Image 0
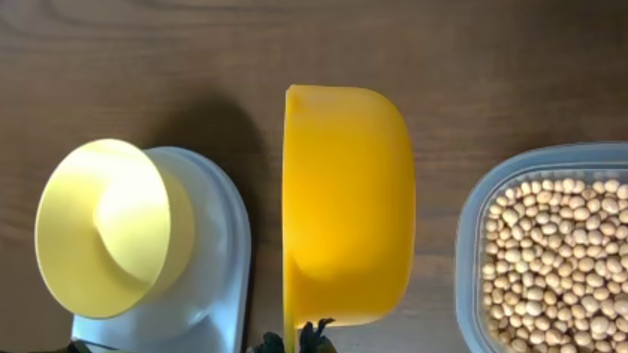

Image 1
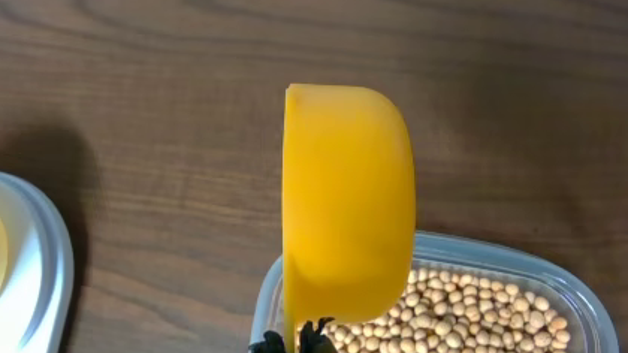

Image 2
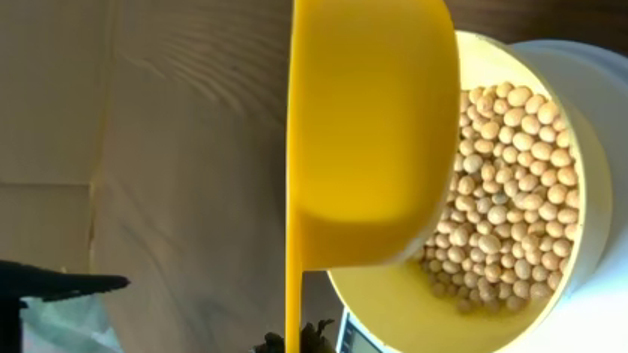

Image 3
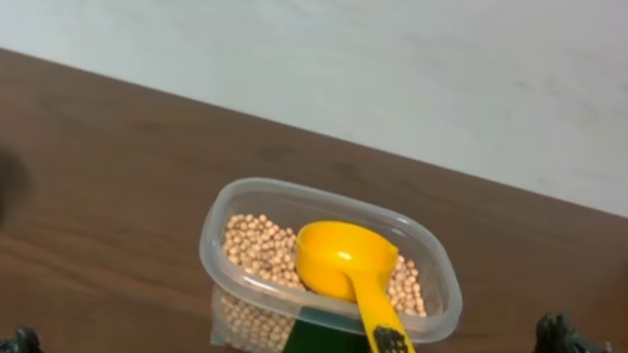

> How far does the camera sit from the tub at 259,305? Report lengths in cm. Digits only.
25.3
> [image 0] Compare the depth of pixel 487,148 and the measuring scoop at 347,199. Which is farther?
pixel 487,148
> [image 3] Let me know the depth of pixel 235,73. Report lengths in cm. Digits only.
59.4
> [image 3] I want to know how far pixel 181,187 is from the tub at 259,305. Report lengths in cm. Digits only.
20.9
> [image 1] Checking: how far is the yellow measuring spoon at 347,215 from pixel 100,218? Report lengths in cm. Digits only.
29.0
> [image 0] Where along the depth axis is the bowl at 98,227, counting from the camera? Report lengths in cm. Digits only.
35.4
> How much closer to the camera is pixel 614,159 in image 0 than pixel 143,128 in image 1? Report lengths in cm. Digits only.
11.2
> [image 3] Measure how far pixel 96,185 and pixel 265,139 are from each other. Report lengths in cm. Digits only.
21.5
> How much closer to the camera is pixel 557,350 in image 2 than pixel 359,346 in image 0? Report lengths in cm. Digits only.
13.5
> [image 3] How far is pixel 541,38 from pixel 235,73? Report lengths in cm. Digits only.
36.2
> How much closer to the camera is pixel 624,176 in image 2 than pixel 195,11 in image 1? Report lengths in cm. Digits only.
20.0
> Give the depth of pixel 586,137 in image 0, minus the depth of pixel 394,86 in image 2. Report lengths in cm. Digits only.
20.4
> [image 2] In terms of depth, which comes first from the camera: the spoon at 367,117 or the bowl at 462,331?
spoon
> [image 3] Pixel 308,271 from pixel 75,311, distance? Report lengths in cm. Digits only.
14.6
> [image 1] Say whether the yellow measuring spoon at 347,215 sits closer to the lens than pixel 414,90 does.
Yep
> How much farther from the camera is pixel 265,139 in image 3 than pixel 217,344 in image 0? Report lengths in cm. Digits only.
23.2
